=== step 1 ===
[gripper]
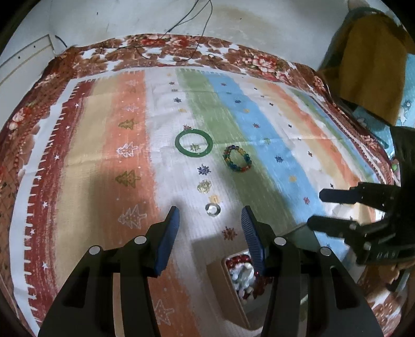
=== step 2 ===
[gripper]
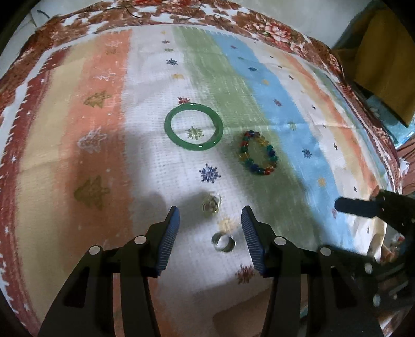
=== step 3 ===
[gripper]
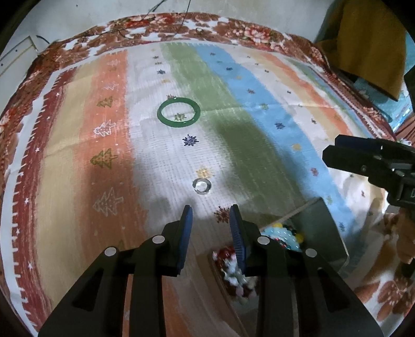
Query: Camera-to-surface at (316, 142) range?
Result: 11.9 inches.
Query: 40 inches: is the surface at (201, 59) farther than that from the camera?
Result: No.
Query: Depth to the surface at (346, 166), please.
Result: 3.6 inches.
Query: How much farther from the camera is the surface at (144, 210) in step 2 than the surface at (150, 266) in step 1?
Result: 3.3 inches.
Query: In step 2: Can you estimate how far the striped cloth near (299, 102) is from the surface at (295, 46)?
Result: 26.2 inches.
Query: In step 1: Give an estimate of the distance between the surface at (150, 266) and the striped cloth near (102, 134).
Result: 12.4 inches.
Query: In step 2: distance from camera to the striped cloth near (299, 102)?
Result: 12.5 inches.
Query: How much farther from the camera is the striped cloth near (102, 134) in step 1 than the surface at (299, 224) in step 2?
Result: 3.8 inches.
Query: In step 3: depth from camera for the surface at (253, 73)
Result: 16.0 inches.
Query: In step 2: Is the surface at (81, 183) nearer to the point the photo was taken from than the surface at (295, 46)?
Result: Yes.
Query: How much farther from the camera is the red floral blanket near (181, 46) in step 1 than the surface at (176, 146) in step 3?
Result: 18.0 inches.
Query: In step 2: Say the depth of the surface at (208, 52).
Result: 12.0 inches.
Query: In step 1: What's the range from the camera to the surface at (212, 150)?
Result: 12.7 inches.
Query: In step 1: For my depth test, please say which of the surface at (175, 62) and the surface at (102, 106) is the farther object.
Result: The surface at (175, 62).
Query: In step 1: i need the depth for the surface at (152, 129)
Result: 12.5 inches.
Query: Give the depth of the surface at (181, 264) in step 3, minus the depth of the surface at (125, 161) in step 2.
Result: -3.5 inches.
